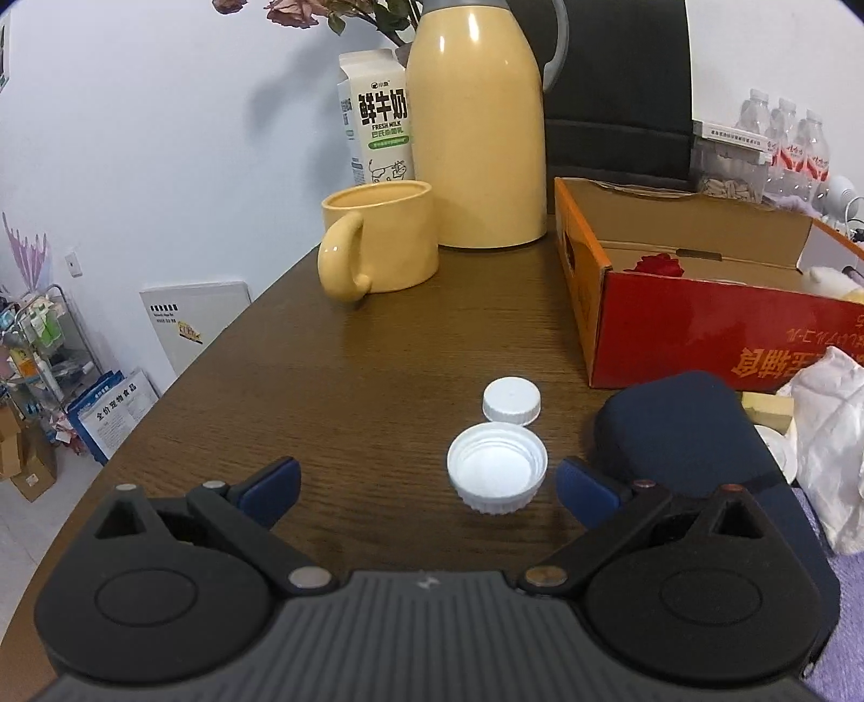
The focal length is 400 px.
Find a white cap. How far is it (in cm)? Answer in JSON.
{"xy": [511, 400], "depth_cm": 19.4}
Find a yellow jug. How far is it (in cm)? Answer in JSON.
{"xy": [475, 91], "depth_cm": 29.6}
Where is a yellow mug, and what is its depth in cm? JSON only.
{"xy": [379, 244], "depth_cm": 30.1}
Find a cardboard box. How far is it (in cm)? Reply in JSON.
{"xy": [646, 328], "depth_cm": 17.6}
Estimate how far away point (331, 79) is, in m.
0.53
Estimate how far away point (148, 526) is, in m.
0.07
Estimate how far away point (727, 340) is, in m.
0.17
